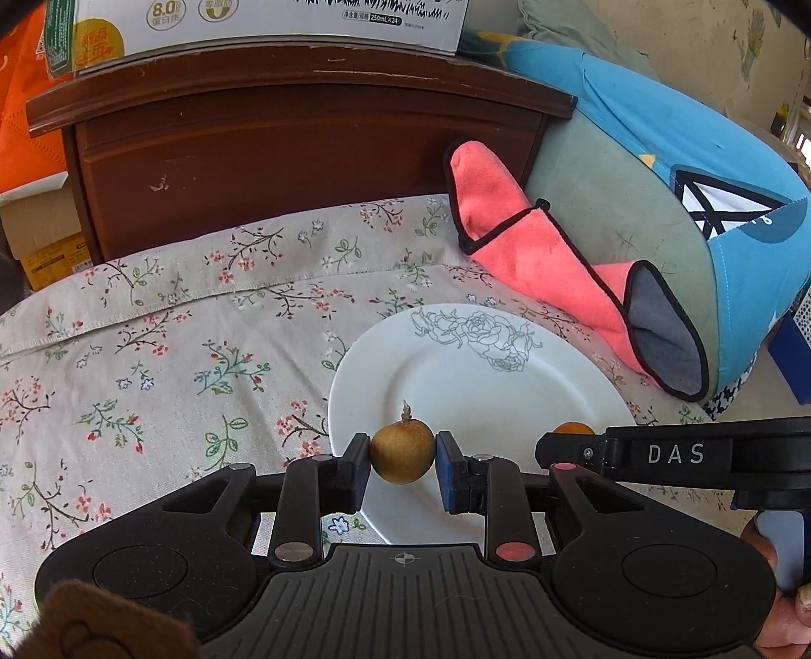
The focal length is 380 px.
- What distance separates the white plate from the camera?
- roughly 25 centimetres
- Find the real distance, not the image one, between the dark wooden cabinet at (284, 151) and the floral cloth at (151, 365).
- roughly 18 centimetres
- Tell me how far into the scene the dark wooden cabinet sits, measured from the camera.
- roughly 25 centimetres
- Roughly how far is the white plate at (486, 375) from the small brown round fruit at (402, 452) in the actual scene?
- roughly 12 centimetres
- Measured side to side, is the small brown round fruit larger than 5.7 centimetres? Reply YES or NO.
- NO
